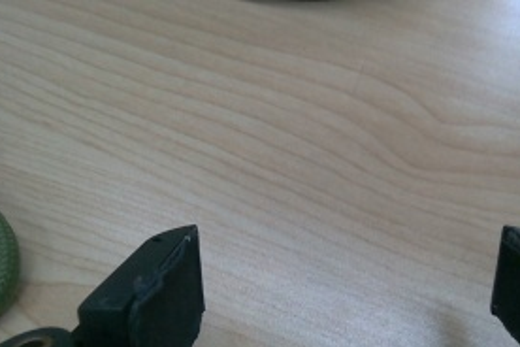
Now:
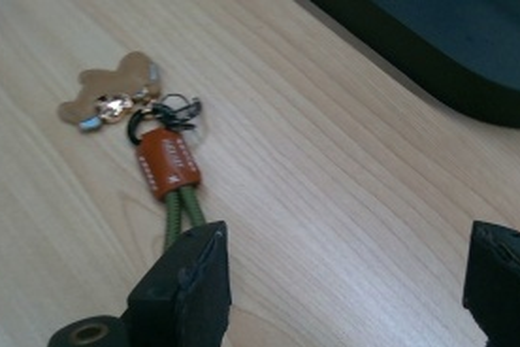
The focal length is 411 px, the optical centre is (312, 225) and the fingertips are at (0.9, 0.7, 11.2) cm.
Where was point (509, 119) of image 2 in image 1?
out of view
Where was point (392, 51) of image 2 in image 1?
out of view
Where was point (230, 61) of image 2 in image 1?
[4, 27]
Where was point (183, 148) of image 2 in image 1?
out of view
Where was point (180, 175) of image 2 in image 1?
out of view
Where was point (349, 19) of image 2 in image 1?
out of view
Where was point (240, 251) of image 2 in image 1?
[40, 214]
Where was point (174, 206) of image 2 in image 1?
out of view
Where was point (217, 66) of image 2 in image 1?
out of view
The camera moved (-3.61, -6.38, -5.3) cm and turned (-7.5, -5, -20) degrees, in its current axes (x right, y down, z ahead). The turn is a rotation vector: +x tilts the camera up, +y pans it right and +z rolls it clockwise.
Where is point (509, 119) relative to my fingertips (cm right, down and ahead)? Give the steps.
Match in image 1: out of view, so can't triangulate
Estimated depth ≈ 22.5 cm
Right of the camera ≈ 10.9 cm
Down from the camera ≈ -5.9 cm
Offset = (right, down, depth) - fingertips = (10.9, -5.9, 22.5) - (0.9, 0.7, 11.2) = (10.0, -6.6, 11.3) cm
Is that point where the fingertips would close? no
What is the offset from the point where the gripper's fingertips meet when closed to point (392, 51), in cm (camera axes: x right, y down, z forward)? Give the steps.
Match in image 1: out of view, so can't triangulate
Estimated depth ≈ 23.8 cm
Right of the camera = (x - centre x) · depth / focal length = (392 - 312) · 23.8 / 411 = 4.6 cm
Down from the camera = (y - centre y) · depth / focal length = (51 - 225) · 23.8 / 411 = -10.1 cm
Offset = (right, down, depth) - fingertips = (4.6, -10.1, 23.8) - (0.9, 0.7, 11.2) = (3.7, -10.8, 12.6) cm
Is that point where the fingertips would close? no
